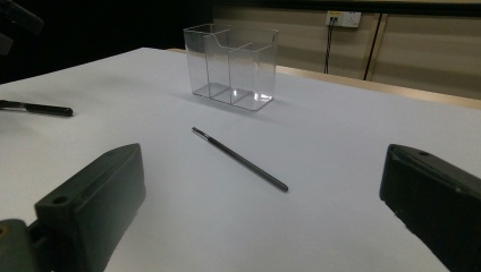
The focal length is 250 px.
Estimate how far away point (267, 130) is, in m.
0.305
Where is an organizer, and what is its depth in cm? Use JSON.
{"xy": [230, 51], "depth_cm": 32.0}
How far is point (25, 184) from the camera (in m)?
0.236
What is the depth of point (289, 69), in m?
0.566
